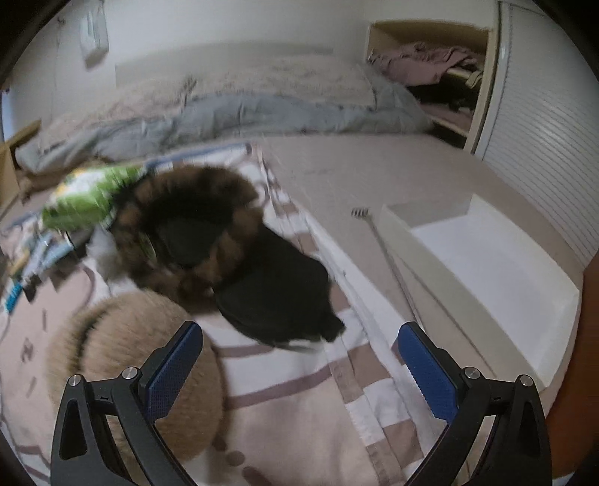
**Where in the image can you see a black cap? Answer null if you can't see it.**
(277, 295)

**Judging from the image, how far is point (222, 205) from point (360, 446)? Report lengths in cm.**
24.8

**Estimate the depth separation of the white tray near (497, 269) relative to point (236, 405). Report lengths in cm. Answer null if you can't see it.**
13.1

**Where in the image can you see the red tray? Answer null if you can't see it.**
null

